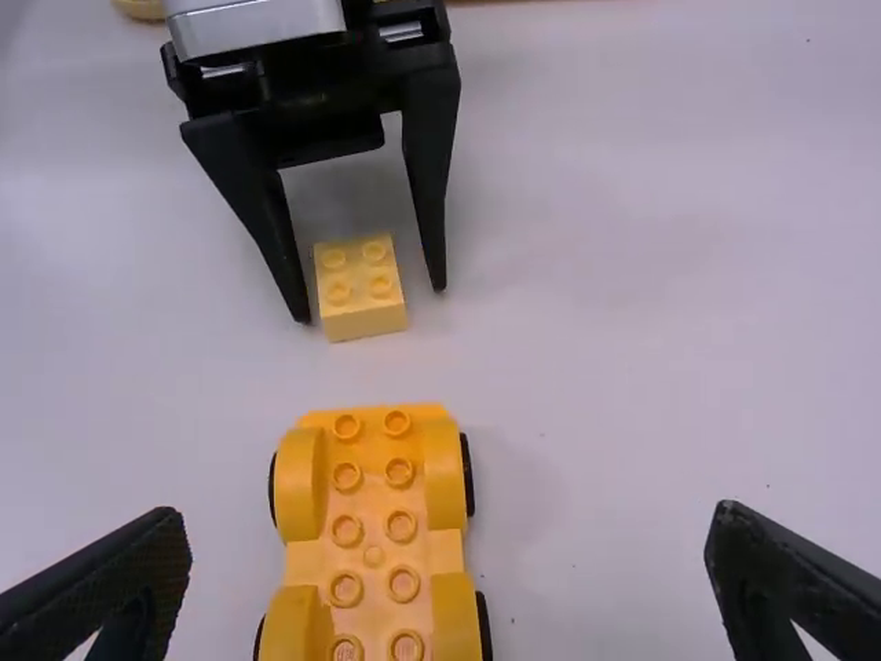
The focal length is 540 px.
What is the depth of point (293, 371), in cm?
21.1
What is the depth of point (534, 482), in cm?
18.6
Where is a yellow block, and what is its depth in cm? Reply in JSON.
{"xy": [355, 271], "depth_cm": 21.4}
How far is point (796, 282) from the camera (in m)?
0.231
